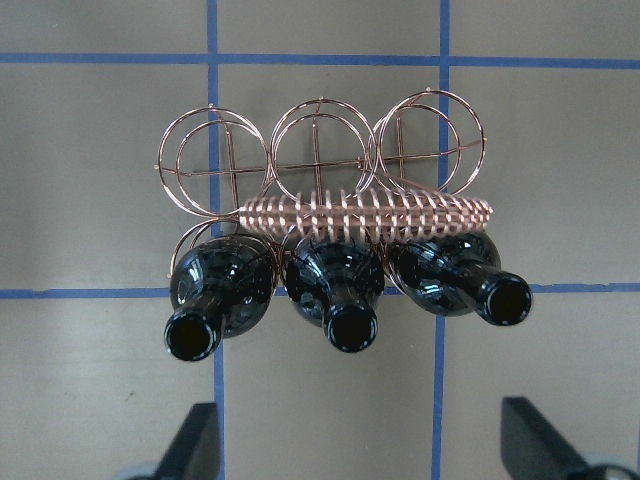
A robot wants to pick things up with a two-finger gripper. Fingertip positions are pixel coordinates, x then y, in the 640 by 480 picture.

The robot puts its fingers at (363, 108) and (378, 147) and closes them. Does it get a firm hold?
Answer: No

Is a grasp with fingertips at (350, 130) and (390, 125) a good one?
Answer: Yes

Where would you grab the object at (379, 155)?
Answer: [[352, 134], [372, 113]]

